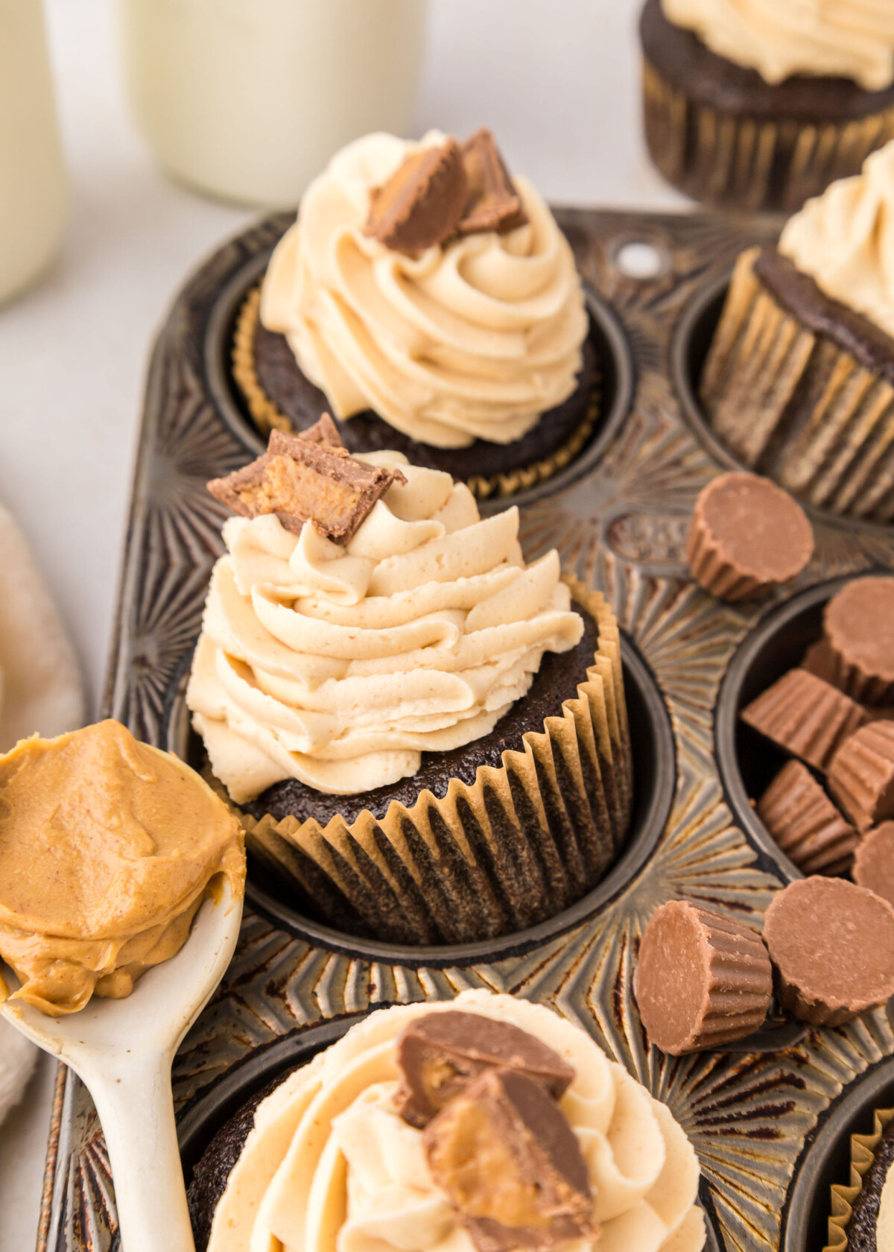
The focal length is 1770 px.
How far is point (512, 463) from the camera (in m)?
0.287
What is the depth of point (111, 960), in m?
0.213
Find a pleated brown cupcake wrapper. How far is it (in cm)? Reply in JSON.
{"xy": [478, 832], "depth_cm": 23.4}
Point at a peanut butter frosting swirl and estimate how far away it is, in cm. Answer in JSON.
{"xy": [371, 640], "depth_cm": 22.8}
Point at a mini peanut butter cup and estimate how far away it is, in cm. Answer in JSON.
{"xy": [700, 979], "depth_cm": 22.4}
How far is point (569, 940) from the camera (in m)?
0.243
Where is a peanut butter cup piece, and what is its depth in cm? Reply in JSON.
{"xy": [305, 484], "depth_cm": 23.1}
